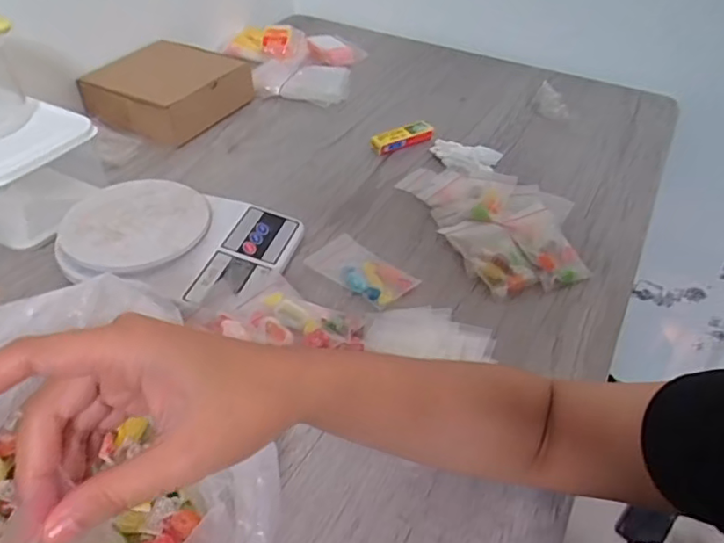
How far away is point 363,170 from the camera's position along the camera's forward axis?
66.8 cm

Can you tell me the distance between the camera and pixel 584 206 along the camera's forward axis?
1.990 feet

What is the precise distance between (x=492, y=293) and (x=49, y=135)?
443mm

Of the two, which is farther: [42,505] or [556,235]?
[556,235]

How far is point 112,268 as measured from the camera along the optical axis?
18.98 inches

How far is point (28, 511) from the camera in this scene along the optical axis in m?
0.194

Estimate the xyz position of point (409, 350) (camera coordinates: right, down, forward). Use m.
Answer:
(0.038, 0.063, 0.449)

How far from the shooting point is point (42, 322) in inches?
11.69

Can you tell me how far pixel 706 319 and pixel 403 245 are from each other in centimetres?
79.7

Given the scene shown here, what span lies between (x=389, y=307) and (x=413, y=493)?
6.61 inches

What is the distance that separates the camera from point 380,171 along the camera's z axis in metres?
0.670

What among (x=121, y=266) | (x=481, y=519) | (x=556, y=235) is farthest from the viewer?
(x=556, y=235)

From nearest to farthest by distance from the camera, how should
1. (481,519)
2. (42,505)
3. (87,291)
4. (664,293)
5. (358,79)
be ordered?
(42,505), (87,291), (481,519), (358,79), (664,293)

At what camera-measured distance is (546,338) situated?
47.7 cm

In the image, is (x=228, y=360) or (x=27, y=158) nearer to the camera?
(x=228, y=360)

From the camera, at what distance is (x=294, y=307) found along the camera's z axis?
1.481ft

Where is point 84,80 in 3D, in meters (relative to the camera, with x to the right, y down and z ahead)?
(-0.354, -0.244, 0.716)

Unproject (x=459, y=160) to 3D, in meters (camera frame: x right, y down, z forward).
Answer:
(0.115, -0.131, 0.662)

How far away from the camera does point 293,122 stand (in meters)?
0.726

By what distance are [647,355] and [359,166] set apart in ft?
2.712

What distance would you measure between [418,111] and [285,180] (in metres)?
0.256

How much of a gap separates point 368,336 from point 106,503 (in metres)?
0.289

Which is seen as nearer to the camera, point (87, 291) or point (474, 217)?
point (87, 291)
